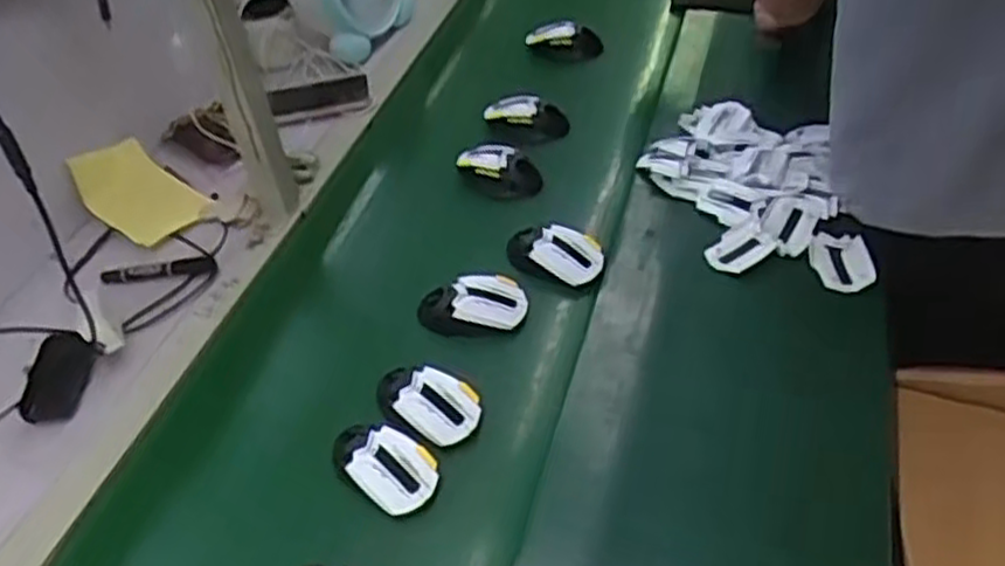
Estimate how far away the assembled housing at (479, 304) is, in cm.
93.1
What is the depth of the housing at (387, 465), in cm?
77.9
